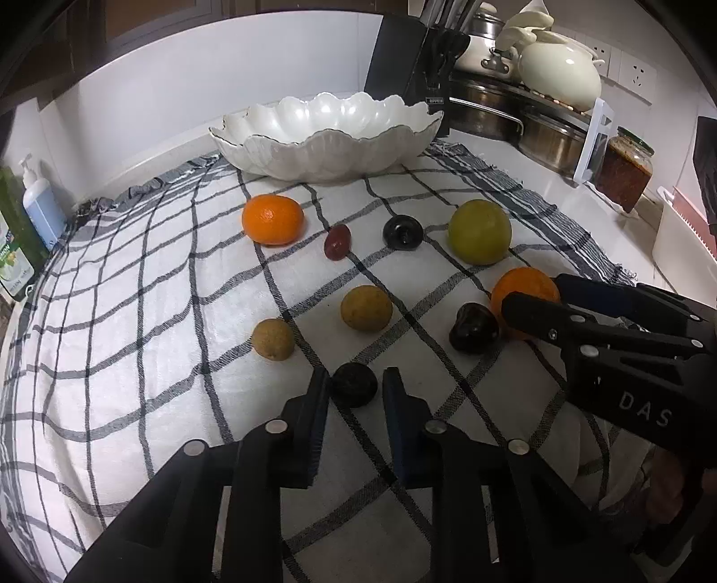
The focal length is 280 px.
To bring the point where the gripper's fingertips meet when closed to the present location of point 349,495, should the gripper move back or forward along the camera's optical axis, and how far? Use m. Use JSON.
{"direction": "back", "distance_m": 0.030}

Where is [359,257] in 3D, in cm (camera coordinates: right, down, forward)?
(0.3, -3.4, 19.4)

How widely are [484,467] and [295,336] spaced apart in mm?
119

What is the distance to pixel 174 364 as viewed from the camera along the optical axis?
0.14m

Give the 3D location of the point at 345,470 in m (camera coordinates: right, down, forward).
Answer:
(-0.004, 0.074, 0.108)

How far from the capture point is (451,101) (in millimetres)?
365

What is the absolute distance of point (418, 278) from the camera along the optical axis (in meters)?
0.18

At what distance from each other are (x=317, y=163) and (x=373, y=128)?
0.672 feet

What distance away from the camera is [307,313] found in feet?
0.54

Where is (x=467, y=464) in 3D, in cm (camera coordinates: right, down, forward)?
(2.9, 4.2, 5.9)

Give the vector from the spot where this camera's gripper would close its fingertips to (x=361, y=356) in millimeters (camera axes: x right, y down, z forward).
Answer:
(4, -7, 15)

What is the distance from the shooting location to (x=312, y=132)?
0.37 meters

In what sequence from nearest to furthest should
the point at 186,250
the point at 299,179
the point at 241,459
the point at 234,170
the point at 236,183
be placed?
the point at 241,459 < the point at 186,250 < the point at 299,179 < the point at 236,183 < the point at 234,170

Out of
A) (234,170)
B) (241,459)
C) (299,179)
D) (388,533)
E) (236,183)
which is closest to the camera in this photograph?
(241,459)

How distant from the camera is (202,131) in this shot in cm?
33.9

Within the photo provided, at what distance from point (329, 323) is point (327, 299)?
0.02m

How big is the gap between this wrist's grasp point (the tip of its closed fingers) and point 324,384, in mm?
26

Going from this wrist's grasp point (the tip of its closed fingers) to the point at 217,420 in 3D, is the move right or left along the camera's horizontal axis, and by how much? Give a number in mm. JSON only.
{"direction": "left", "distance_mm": 71}

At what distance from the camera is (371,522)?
0.09 meters

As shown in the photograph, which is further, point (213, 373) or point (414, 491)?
point (213, 373)

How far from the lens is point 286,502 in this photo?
9.7 cm

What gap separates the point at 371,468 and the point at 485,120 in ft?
1.88

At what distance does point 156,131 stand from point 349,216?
0.39 m

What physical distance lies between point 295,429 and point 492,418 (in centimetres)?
9.9

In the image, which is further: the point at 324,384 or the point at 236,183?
the point at 236,183

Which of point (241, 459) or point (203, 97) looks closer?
point (241, 459)

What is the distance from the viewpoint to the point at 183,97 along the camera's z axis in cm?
28.0
